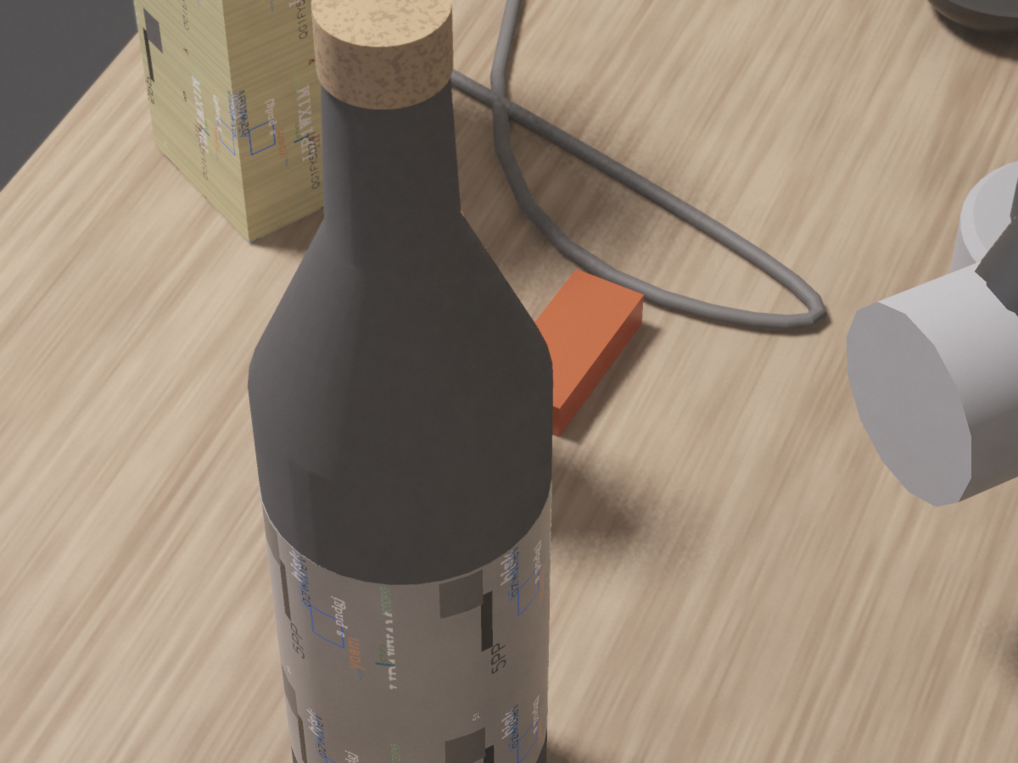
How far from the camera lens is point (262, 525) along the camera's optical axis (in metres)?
0.789

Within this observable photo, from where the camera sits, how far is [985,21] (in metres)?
0.946

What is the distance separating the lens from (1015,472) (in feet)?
2.215

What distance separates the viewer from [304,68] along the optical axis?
2.771ft

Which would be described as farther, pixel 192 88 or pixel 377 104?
pixel 192 88

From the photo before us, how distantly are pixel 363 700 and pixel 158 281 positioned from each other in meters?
0.293

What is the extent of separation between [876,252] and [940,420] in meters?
0.224

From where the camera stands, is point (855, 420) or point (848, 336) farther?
point (855, 420)

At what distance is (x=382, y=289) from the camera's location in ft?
1.755

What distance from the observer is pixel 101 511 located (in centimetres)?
79.4

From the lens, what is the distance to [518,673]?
2.072 ft

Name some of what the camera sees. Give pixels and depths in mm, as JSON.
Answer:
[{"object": "bottle", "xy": [403, 432], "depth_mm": 549}]

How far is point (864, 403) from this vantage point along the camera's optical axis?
705mm

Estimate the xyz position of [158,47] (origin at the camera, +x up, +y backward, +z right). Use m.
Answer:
(0.124, -0.871, -0.131)

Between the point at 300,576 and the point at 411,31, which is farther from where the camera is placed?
the point at 300,576

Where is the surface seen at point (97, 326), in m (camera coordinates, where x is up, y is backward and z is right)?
(0.020, -0.854, -0.150)

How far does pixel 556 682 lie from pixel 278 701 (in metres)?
0.088

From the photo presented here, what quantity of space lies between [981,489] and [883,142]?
0.281m
